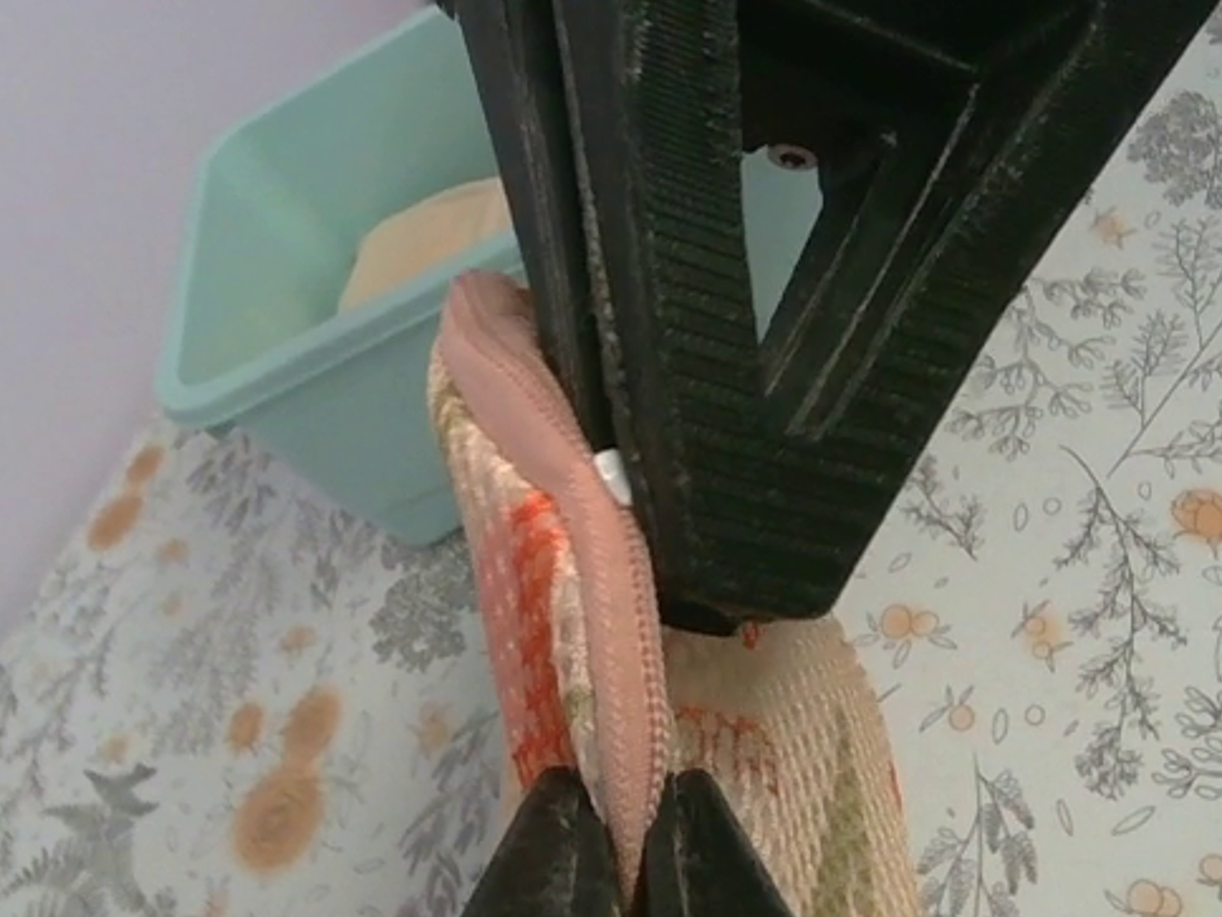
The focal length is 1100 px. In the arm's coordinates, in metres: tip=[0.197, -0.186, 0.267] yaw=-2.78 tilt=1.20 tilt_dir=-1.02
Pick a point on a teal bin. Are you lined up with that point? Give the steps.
Teal bin: at (291, 372)
Spot straight below the gripper: (626, 829)
Gap right in the image ≈ -0.189 m
Gap up in the image ≈ 0.239 m
Image right, in the arm's axes = (cos(yaw), sin(yaw)) = (cos(-2.78), sin(-2.78)) = (-0.935, -0.354)
Image up, in the arm's axes = (-sin(yaw), cos(yaw)) = (0.354, -0.935)
Move = gap right × image right + gap up × image up = -0.189 × (-0.935, -0.354) + 0.239 × (0.354, -0.935) = (0.261, -0.157) m
Target = tip + move = (0.197, -0.186) + (0.261, -0.157) = (0.458, -0.343) m
Length of the move = √(0.261² + (-0.157)²) = 0.305 m
Lined up (within 0.02 m)? 0.305 ≥ 0.02, so no
